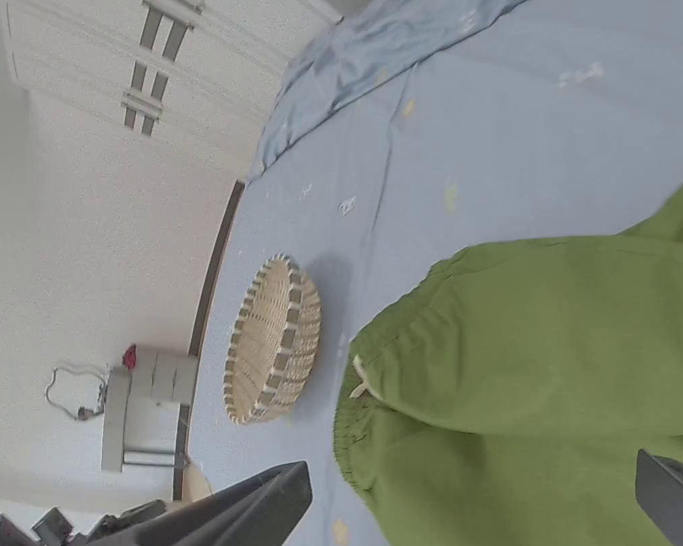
Where along the depth axis is the surface at (369, 167), counting from the camera?
A. 586 mm
B. 894 mm
A

Tell me the distance from the viewpoint to the surface at (160, 365).
A. 12349 mm
B. 4759 mm
C. 2954 mm
D. 7666 mm
C

the depth at the surface at (292, 37)?
A. 673 mm
B. 1264 mm
B

For the log: distance between the surface at (625, 412) and the surface at (147, 319)?
A. 7078 mm
B. 3375 mm
B

